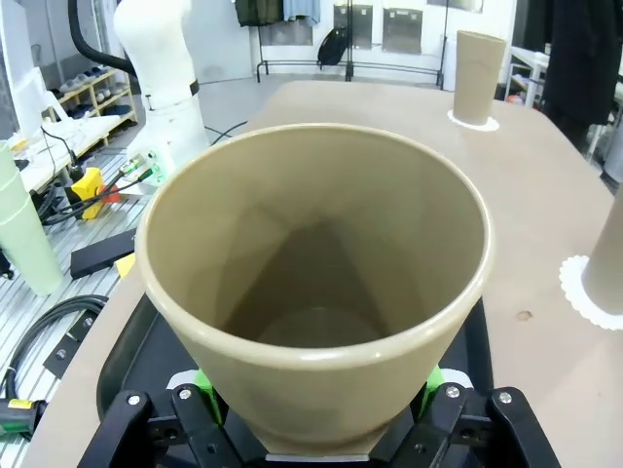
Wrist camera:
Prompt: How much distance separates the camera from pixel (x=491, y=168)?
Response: Somewhere near 43.2 centimetres.

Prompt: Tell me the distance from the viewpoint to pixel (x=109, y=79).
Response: Estimated at 265.6 centimetres.

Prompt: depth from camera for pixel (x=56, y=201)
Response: Approximately 59.9 centimetres.

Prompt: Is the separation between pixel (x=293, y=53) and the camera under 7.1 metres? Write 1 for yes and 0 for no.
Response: 1

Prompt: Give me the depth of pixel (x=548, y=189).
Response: 39.5 centimetres or so.

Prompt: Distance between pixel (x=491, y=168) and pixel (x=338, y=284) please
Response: They're about 38.7 centimetres apart.

